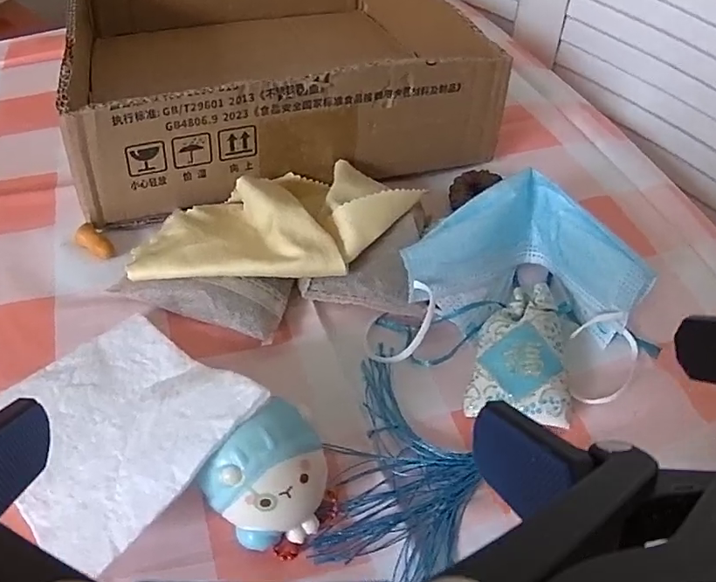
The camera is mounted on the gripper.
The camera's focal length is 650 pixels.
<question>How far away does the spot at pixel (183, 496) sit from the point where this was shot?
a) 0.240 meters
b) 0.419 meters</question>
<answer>a</answer>
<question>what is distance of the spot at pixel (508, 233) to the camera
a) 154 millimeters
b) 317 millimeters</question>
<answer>b</answer>
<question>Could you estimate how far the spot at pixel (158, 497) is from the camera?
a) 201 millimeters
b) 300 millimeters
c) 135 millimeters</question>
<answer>a</answer>
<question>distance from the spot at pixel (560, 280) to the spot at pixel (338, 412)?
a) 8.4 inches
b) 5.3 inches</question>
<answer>b</answer>
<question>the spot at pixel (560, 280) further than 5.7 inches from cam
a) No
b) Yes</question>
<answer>b</answer>
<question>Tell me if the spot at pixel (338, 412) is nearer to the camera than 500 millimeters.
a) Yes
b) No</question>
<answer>a</answer>
